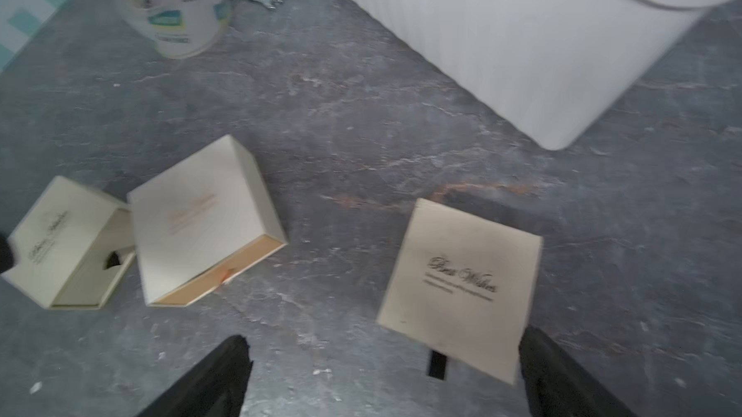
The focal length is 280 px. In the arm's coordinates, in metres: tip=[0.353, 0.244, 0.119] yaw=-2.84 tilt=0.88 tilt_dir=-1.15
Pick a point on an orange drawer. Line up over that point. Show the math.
Orange drawer: at (203, 221)
Going straight down, the gripper lands at: (404, 344)
Offset right in the image: about -0.144 m
Offset up in the image: about 0.075 m
Image right, in the arm's axes = (cos(yaw), sin(yaw)) = (cos(-2.84), sin(-2.84)) = (-0.955, -0.297)
Image up, in the arm's axes = (-sin(yaw), cos(yaw)) = (0.297, -0.955)
Move = offset right * image right + offset up * image up = -0.144 * (-0.955, -0.297) + 0.075 * (0.297, -0.955) = (0.160, -0.029) m
New position = tip + move = (0.353, 0.244) + (0.160, -0.029) = (0.513, 0.215) m
Distance to move = sqrt(0.160^2 + (-0.029)^2) = 0.163 m
Lined up before the move (within 0.02 m)? 0.163 >= 0.02, so no
